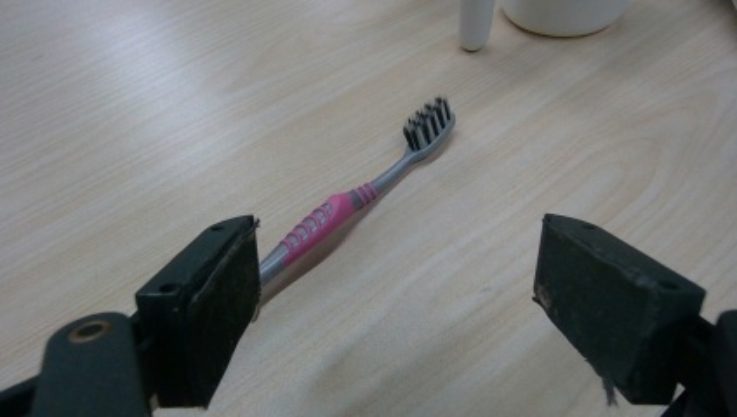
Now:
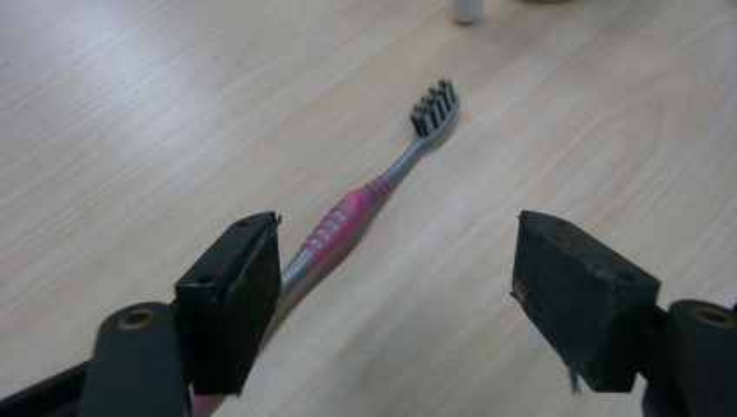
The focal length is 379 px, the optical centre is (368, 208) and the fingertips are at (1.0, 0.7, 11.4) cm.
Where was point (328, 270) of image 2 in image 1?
[304, 270]
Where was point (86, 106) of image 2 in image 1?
[101, 99]
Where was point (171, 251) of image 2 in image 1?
[154, 238]
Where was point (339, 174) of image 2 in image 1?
[329, 180]
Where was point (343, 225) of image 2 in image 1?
[322, 226]
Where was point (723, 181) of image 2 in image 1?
[718, 219]
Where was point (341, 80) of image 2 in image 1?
[344, 93]
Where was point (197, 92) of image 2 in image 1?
[207, 94]
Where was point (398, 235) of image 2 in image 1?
[378, 243]
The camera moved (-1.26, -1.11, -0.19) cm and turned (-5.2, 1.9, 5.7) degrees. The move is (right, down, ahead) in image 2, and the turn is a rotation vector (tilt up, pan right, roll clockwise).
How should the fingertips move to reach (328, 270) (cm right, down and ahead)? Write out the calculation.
Same point in image 1: (304, 270)
Lens distortion: small
With the camera's turn undone = (304, 270) rotated by (5.2, -1.9, -5.7) degrees = (297, 242)
Disparity in x = 297 - 328 = -31 px
Pixels from centre = 297 - 368 = -71 px
Depth = (focal length * move right - pixels from centre * move ahead) / disparity = (379 * (-1.26) - (-71) * (-0.19)) / (-31) = (-477.54 - 13.49) / (-31) = -491.03 / (-31) = 15.8 cm
Right of the camera = (x - centre x) * depth / focal length = (328 - 368) * 15.8 / 379 = -1.7 cm
Down from the camera = (y - centre y) * depth / focal length = (270 - 208) * 15.8 / 379 = 2.6 cm
From the fingertips = (right, down, depth) - fingertips = (-1.7, 2.6, 15.8) - (1.0, 0.7, 11.4) = (-2.7, 1.9, 4.4) cm
Between the fingers? no
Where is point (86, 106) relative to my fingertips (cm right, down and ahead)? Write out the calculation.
Same point in image 1: (101, 99)
Lens distortion: small
With the camera's turn undone = (101, 99) rotated by (5.2, -1.9, -5.7) degrees = (62, 87)
Disparity in x = 62 - 86 = -24 px
Pixels from centre = 62 - 368 = -306 px
Depth = (focal length * move right - pixels from centre * move ahead) / disparity = (379 * (-1.26) - (-306) * (-0.19)) / (-24) = (-477.54 - 58.14) / (-24) = -535.68 / (-24) = 22.3 cm
Right of the camera: about -16.9 cm
Down from the camera: about -6.1 cm
From the fingertips = (right, down, depth) - fingertips = (-16.9, -6.1, 22.3) - (1.0, 0.7, 11.4) = (-17.9, -6.8, 10.9) cm
Between the fingers? no
